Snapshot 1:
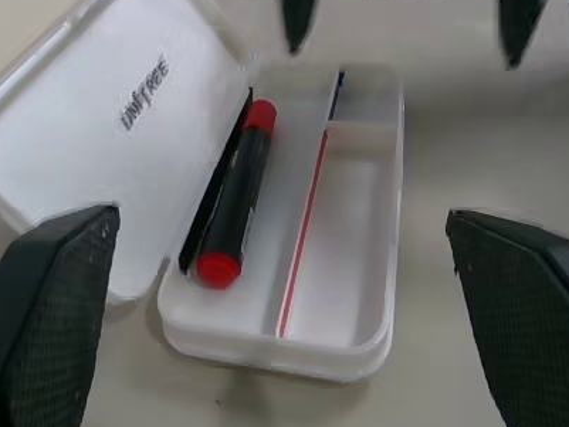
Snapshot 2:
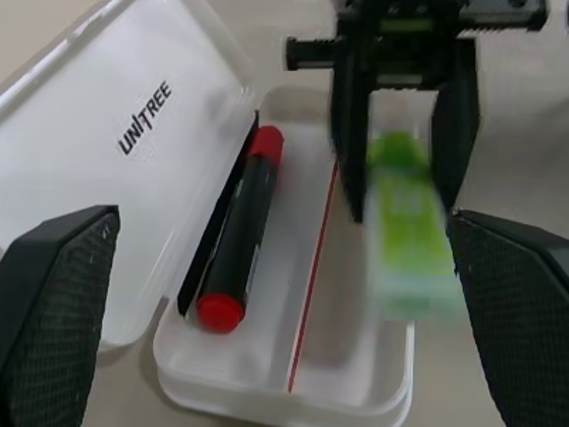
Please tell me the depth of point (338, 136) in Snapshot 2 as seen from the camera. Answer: 219 millimetres
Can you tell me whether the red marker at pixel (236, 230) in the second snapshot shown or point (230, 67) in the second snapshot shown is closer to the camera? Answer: The red marker at pixel (236, 230) in the second snapshot shown
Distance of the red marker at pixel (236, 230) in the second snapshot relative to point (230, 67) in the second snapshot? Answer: 127 millimetres
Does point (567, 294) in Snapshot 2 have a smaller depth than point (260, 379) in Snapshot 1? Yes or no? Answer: Yes
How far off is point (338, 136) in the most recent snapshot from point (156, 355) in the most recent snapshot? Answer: 105 millimetres
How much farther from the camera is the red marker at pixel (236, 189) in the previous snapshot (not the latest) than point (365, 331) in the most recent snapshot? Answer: 45 millimetres
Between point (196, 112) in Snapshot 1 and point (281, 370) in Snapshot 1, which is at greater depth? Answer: Point (196, 112) in Snapshot 1
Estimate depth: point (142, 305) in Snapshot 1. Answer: 225 millimetres
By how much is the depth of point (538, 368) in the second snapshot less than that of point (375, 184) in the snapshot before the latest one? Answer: 196 millimetres
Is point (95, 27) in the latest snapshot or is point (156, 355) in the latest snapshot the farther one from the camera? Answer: Point (95, 27) in the latest snapshot
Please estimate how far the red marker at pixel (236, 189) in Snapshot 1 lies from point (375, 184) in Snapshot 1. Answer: 68 millimetres
